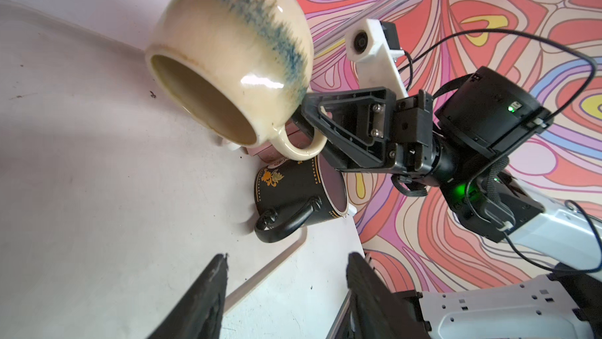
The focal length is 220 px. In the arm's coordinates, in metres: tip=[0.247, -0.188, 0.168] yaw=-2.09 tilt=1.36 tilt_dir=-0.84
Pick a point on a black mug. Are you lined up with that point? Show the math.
Black mug: pixel (294, 192)
Where the gripper would land if lowered straight down: (103, 303)
Offset right in the image ≈ 0.147 m
Offset up in the image ≈ 0.126 m
Image right, in the arm's axes = (cos(yaw), sin(yaw)) = (cos(-2.09), sin(-2.09)) = (-0.496, -0.868)
Image up, in the arm's axes = (-sin(yaw), cos(yaw)) = (0.868, -0.496)
Move = offset right × image right + offset up × image up = 0.147 × (-0.496, -0.868) + 0.126 × (0.868, -0.496) = (0.036, -0.190) m
Target = tip + move = (0.247, -0.188) + (0.036, -0.190) = (0.283, -0.378) m
Length of the move = √(0.036² + (-0.190)²) = 0.193 m
Lined up (within 0.02 m)? 0.193 ≥ 0.02, so no
